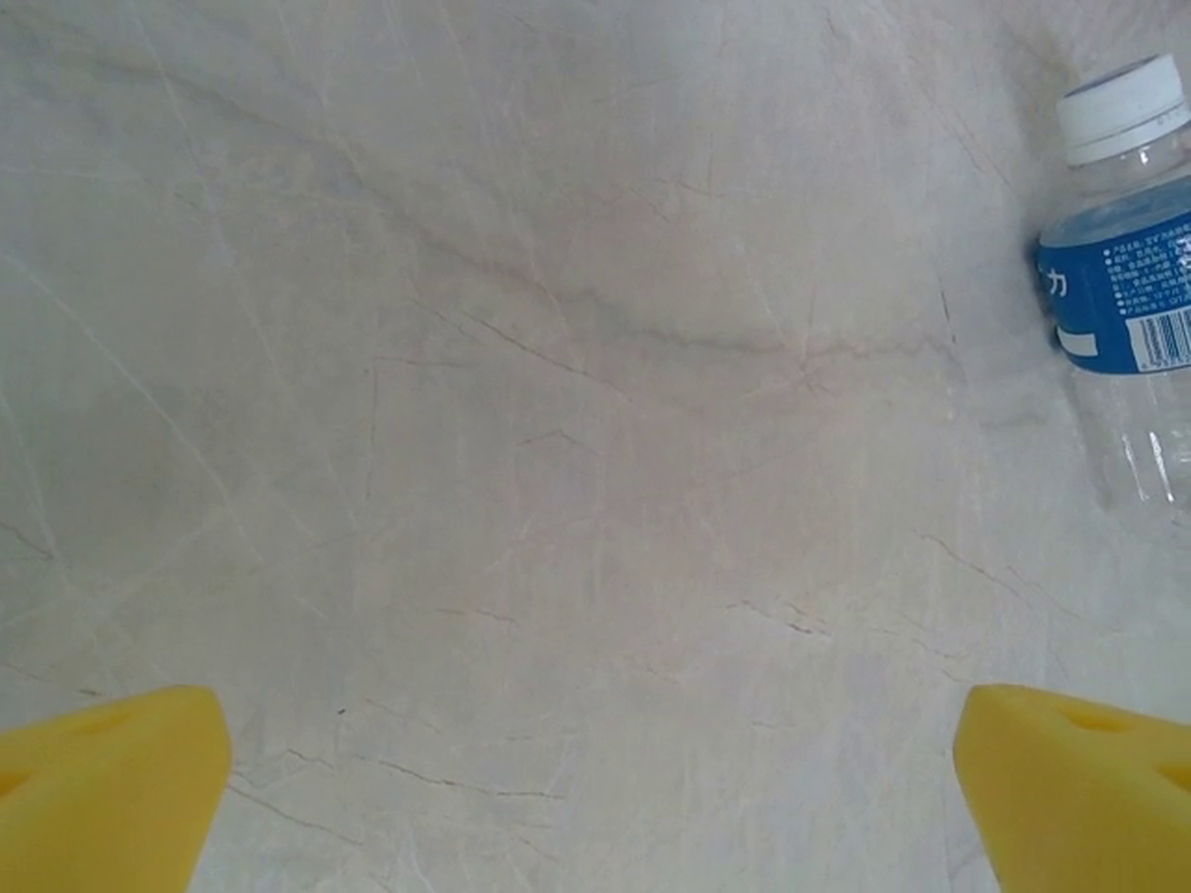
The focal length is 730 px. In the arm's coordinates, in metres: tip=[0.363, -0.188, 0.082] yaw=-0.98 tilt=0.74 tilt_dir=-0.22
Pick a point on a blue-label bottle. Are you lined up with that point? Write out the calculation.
Blue-label bottle: pixel (1126, 259)
Where the gripper would land if it went straight down: (416, 636)
Gap right in the image ~ 0.220 m
Gap up in the image ~ 0.098 m
Image right, in the arm's axes = (cos(yaw), sin(yaw)) = (cos(-0.98), sin(-0.98)) = (0.557, -0.830)
Image up, in the arm's axes = (-sin(yaw), cos(yaw)) = (0.830, 0.557)
Move = gap right * image right + gap up * image up = 0.220 * (0.557, -0.830) + 0.098 * (0.830, 0.557) = (0.204, -0.128) m
Target = tip + move = (0.363, -0.188) + (0.204, -0.128) = (0.567, -0.316) m
Distance to move = sqrt(0.204**2 + (-0.128)**2) = 0.241 m
Lined up (within 0.02 m)? 0.241 >= 0.02, so no
